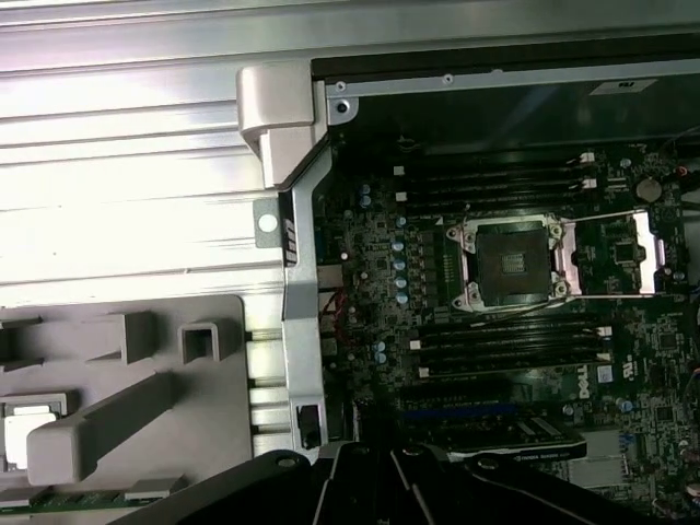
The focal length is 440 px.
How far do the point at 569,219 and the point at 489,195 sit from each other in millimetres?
66

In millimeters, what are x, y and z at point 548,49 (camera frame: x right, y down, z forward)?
(93, -103, 199)

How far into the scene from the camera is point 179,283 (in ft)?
1.204

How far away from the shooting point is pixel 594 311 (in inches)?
13.66

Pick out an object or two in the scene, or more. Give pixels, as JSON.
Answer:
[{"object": "small pale silvery square chip", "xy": [27, 434]}]

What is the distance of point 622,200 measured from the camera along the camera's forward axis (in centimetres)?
34.9

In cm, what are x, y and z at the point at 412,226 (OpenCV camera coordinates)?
(5.2, -3.5, 34.8)

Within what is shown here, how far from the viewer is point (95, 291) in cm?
36.8

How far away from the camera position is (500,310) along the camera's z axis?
1.134 feet

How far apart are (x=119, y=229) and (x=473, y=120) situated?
0.971 feet

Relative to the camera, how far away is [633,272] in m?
0.347

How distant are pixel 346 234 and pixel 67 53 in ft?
0.952

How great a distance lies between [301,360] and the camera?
197 mm

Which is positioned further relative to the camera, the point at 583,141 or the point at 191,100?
the point at 191,100

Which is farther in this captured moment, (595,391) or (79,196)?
(79,196)

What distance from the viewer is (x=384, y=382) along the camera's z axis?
34.6 cm

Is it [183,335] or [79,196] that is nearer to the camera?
[183,335]

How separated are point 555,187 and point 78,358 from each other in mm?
417
